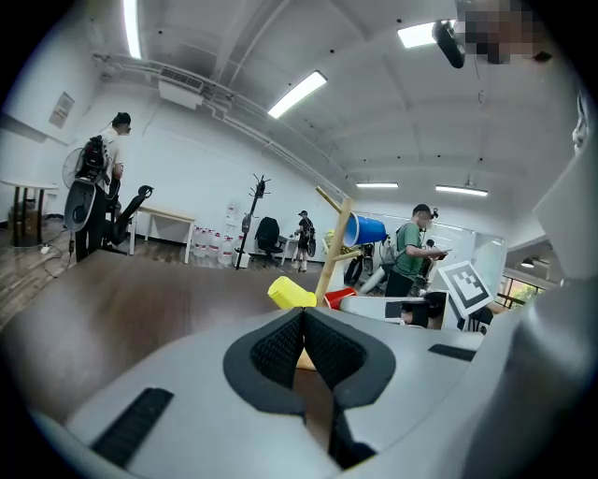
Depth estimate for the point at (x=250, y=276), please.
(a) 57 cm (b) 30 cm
a
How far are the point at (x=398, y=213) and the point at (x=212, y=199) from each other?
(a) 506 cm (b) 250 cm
a
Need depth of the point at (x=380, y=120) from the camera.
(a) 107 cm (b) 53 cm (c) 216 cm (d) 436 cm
c
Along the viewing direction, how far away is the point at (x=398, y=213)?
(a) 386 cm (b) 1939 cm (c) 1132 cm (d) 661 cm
a
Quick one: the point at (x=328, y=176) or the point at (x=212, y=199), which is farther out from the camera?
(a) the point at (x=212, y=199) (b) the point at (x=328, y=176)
b
